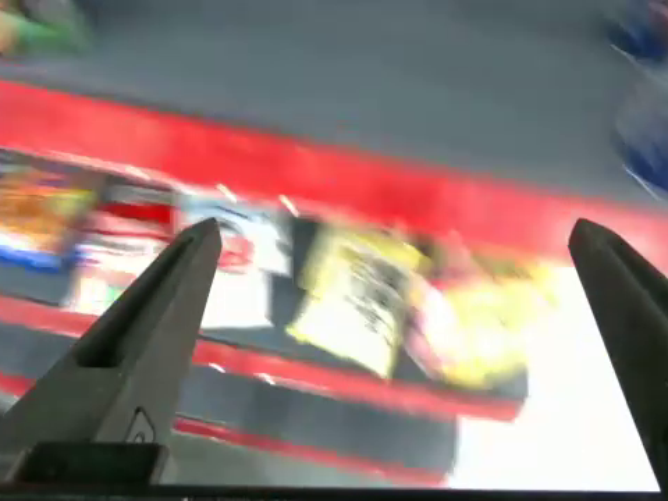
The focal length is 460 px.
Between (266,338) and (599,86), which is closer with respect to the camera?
(599,86)

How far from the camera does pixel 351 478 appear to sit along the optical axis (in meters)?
0.941

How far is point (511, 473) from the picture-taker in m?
1.023

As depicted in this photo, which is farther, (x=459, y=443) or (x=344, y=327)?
(x=459, y=443)

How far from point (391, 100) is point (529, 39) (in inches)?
4.94

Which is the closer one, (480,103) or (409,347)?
(480,103)

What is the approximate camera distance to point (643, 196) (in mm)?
239

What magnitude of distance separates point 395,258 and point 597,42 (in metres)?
0.408

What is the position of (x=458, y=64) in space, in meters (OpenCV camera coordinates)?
(0.081, -0.120, 0.292)

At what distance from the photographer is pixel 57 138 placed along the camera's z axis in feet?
0.878

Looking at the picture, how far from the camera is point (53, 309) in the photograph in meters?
0.639

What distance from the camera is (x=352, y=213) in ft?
0.855

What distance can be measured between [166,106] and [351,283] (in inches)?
17.01

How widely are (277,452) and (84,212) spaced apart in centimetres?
60.2

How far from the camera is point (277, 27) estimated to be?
0.304 meters

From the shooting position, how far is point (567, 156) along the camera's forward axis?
25.2 cm

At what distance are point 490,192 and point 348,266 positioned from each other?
1.418ft

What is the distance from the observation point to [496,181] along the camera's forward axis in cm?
24.0

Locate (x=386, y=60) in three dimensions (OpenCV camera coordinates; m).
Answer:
(0.034, -0.121, 0.291)

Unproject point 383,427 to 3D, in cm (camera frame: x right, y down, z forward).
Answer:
(10.7, 37.6, 96.1)

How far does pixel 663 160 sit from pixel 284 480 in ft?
3.035

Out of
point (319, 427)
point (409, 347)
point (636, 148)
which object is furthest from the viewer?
point (319, 427)

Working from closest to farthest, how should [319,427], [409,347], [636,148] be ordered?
1. [636,148]
2. [409,347]
3. [319,427]
